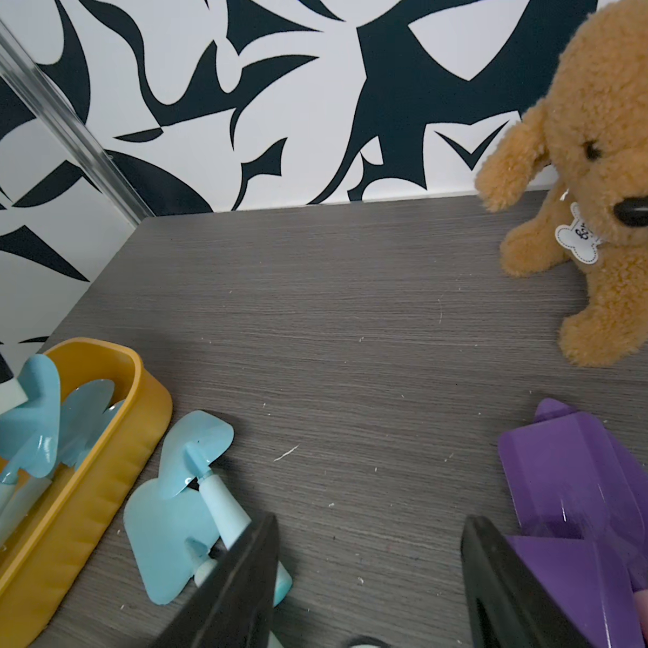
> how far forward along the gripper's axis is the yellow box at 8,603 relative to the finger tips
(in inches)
about 3.1 inches
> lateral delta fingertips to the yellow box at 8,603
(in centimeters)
left 25.5 centimeters
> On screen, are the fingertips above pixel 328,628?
yes
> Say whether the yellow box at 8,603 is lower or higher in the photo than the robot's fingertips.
lower
